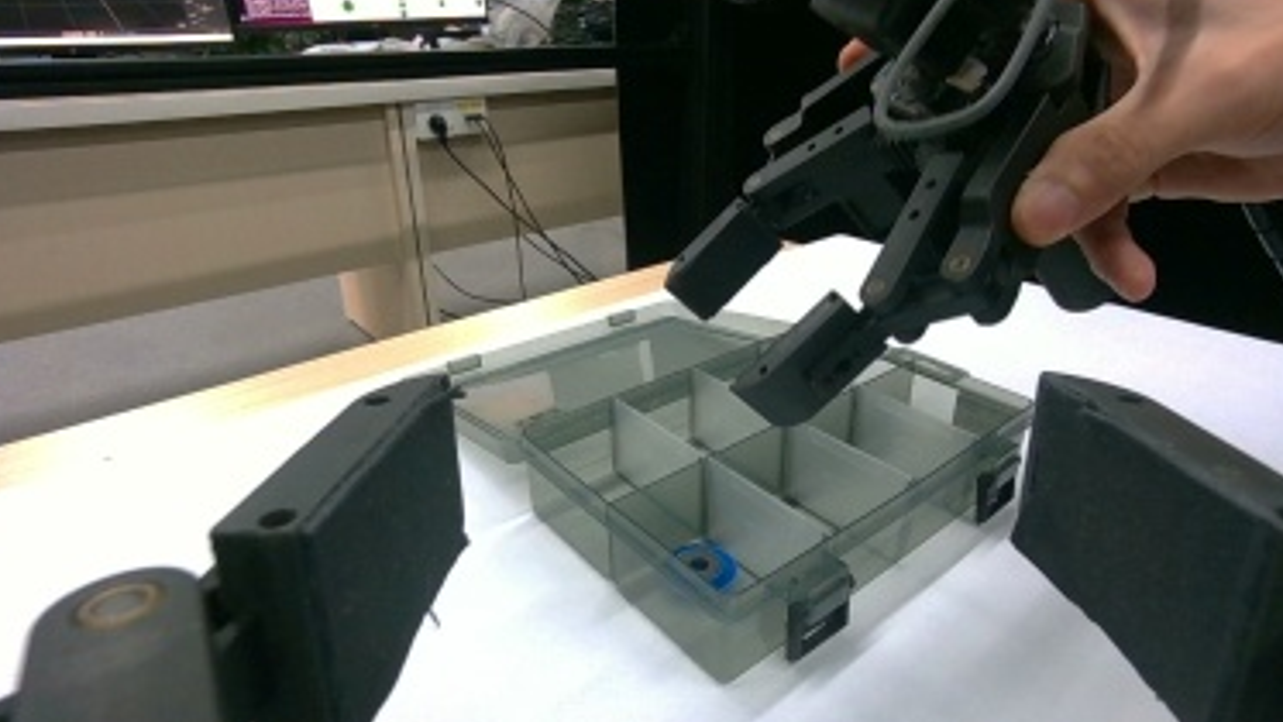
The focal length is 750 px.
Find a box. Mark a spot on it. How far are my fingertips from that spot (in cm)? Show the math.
Where the fingertips would meet: pixel (744, 410), depth ≈ 11.4 cm
Box: pixel (737, 517), depth ≈ 29.3 cm
Forward = object depth − fingertip depth = 29.3 − 11.4 = 17.9 cm
Right of the fingertips ≈ 1.2 cm
Down from the fingertips ≈ 5.4 cm
Straight-line distance = √(forward² + right² + down²) = √(17.9² + 1.2² + 5.4²) = 18.7 cm
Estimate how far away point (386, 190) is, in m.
1.224
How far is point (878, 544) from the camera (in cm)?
28.4
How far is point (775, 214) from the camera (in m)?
0.258
